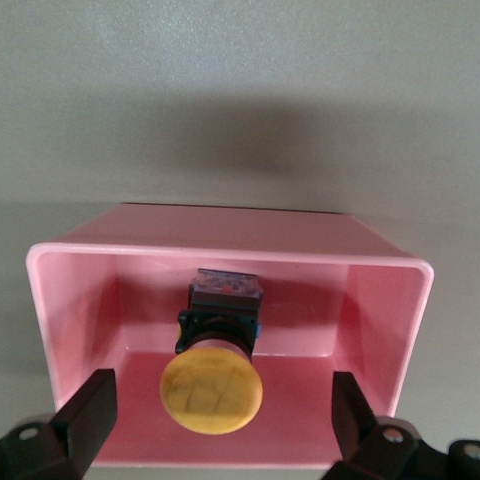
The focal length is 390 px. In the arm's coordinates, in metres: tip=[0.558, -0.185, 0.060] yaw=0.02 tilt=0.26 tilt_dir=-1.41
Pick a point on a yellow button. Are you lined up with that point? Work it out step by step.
Yellow button: pixel (211, 392)
Spot straight below the gripper: (228, 382)
Offset right in the picture ≈ -0.006 m
Offset up in the picture ≈ 0.012 m (measured in the arm's xy plane; from this camera angle, the point appears below the landing spot)
Picture right, in the arm's axes = (cos(yaw), sin(yaw)) = (cos(0.02), sin(0.02)) = (1.000, 0.020)
Picture up, in the arm's axes = (-sin(yaw), cos(yaw)) = (-0.020, 1.000)
Move = offset right * picture right + offset up * picture up = -0.006 * (1.000, 0.020) + 0.012 * (-0.020, 1.000) = (-0.006, 0.012) m
Target = tip + move = (0.558, -0.185) + (-0.006, 0.012) = (0.552, -0.173) m
Distance to move = sqrt((-0.006)^2 + 0.012^2) = 0.013 m
Lined up (within 0.02 m)? 0.013 < 0.02, so yes
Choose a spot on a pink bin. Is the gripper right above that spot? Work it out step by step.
Pink bin: pixel (71, 290)
Spot straight below the gripper: (228, 382)
Offset right in the picture ≈ -0.063 m
Offset up in the picture ≈ 0.039 m
Picture right, in the arm's axes = (cos(yaw), sin(yaw)) = (cos(0.02), sin(0.02)) = (1.000, 0.020)
Picture up, in the arm's axes = (-sin(yaw), cos(yaw)) = (-0.020, 1.000)
Move = offset right * picture right + offset up * picture up = -0.063 * (1.000, 0.020) + 0.039 * (-0.020, 1.000) = (-0.064, 0.038) m
Target = tip + move = (0.558, -0.185) + (-0.064, 0.038) = (0.494, -0.147) m
Distance to move = sqrt((-0.064)^2 + 0.038^2) = 0.074 m
Lined up (within 0.02 m)? 0.074 >= 0.02, so no
